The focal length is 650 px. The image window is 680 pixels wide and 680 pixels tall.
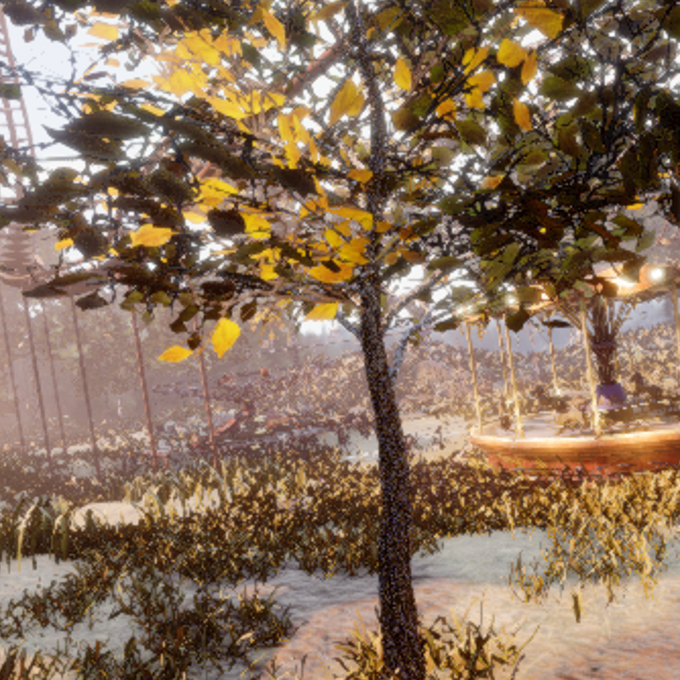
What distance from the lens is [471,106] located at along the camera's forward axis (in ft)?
7.70

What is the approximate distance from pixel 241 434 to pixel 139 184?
30723 mm

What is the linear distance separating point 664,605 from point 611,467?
993 centimetres

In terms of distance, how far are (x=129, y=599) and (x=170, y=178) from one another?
6.97 m

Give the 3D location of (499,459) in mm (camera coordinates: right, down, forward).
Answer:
(4307, 3298, 17659)

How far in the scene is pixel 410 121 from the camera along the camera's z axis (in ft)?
11.6

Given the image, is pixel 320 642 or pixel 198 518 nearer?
pixel 320 642

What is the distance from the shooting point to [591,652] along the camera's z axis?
5127mm

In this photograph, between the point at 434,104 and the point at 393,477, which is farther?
the point at 393,477

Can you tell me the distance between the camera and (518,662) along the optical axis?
183 inches

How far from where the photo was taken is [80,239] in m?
2.25

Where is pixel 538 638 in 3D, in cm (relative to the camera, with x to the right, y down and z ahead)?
(170, 258, 549)

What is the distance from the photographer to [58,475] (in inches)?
1304

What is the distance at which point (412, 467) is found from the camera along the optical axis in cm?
2109

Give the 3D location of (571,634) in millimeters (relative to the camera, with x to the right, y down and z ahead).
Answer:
(1979, 2545, 5496)

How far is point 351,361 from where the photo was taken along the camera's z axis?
66752 mm

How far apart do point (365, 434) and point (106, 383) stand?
46.8 m

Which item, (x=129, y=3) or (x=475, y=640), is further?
(x=475, y=640)

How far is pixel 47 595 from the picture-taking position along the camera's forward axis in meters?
6.85

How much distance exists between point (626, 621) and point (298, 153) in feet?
17.2

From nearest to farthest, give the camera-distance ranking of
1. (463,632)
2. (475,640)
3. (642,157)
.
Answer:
(642,157) → (475,640) → (463,632)

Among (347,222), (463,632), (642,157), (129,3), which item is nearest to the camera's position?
(129,3)

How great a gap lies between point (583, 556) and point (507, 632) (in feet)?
7.11
